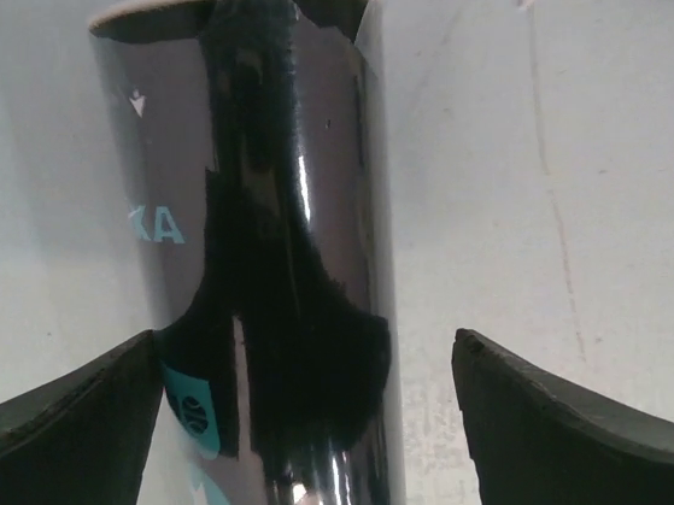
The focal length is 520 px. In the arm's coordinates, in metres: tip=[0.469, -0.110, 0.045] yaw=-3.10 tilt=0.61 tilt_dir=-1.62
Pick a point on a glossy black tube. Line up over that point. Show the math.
Glossy black tube: pixel (245, 90)
Spot straight below the gripper: (308, 340)
Error right in the picture ≈ -0.012 m
Error up in the picture ≈ 0.066 m
Picture right, in the arm's axes = (cos(yaw), sin(yaw)) = (cos(-3.10), sin(-3.10)) = (-0.999, -0.042)
Picture up, in the arm's axes = (-sin(yaw), cos(yaw)) = (0.042, -0.999)
Move = error right * picture right + error up * picture up = -0.012 * (-0.999, -0.042) + 0.066 * (0.042, -0.999) = (0.015, -0.065) m
New position = tip + move = (0.469, -0.110) + (0.015, -0.065) = (0.484, -0.175) m
Length of the move = sqrt(0.015^2 + (-0.065)^2) = 0.067 m
Lined up already (within 0.02 m)? 0.067 >= 0.02, so no
